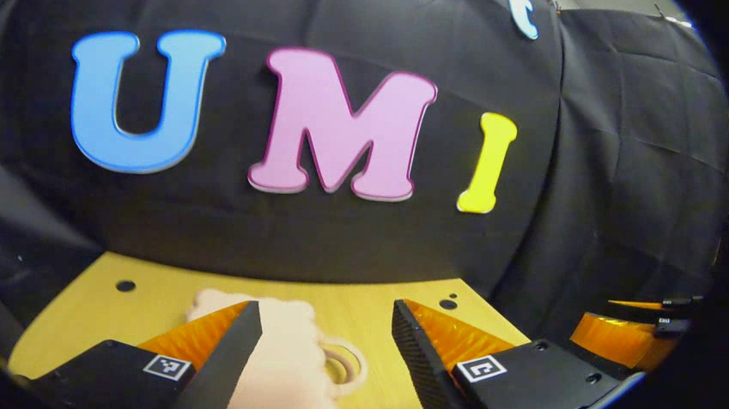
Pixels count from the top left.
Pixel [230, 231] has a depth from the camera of 21.0 in.
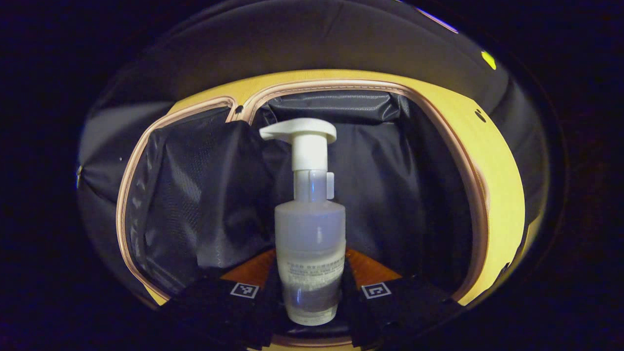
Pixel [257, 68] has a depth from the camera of 11.0 in.
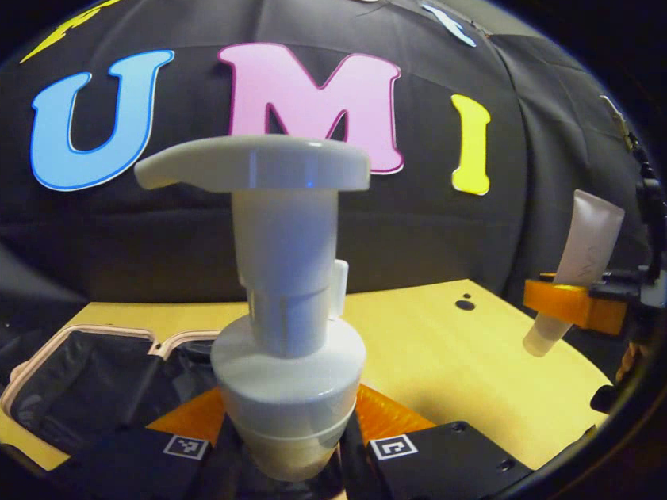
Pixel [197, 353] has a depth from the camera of 12.2 in.
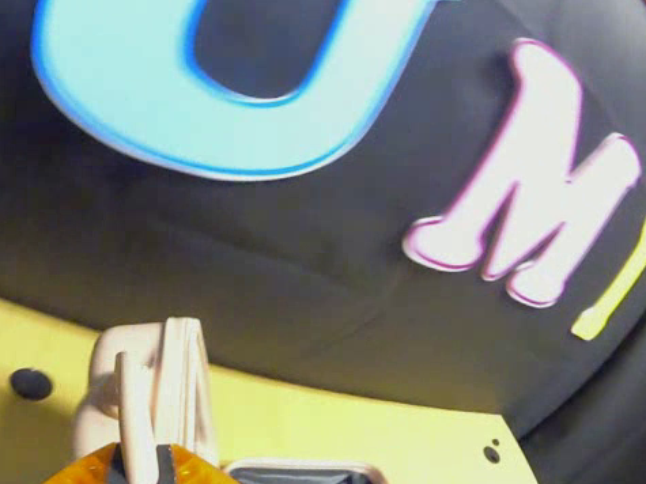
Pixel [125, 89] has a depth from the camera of 11.2 in.
